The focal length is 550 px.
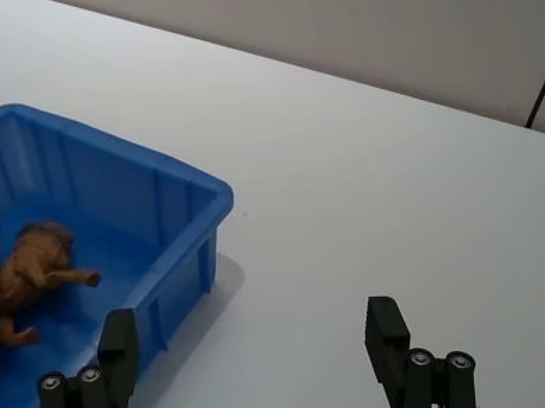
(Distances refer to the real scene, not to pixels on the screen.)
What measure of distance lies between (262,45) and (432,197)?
25.4cm

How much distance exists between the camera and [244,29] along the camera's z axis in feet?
1.860

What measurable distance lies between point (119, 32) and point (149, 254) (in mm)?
334

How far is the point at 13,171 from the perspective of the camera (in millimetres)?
369

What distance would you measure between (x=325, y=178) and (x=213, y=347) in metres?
0.171

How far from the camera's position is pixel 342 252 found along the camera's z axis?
14.87 inches

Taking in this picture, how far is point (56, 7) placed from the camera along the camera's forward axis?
628 millimetres

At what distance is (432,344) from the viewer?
330 mm

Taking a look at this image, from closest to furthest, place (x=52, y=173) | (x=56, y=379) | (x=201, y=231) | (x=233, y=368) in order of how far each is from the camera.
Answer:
1. (x=56, y=379)
2. (x=201, y=231)
3. (x=233, y=368)
4. (x=52, y=173)

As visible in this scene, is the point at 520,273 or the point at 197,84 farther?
the point at 197,84

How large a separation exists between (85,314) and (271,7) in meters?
0.355

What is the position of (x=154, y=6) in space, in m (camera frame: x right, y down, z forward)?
(-0.132, -0.221, 0.595)

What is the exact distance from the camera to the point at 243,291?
1.141ft

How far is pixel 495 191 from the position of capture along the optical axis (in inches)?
17.12

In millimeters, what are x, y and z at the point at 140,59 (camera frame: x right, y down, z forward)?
(-137, -150, 552)

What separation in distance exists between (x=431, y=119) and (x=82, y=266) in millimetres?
330

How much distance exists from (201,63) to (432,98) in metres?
0.230

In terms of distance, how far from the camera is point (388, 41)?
51.1 centimetres

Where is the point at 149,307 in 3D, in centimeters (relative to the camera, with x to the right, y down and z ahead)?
(-6.1, 5.1, 27.3)

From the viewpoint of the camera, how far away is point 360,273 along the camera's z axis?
1.199ft

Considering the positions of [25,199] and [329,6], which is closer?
[25,199]

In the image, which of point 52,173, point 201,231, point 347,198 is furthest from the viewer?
point 347,198

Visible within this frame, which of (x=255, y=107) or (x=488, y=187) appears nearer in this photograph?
(x=488, y=187)
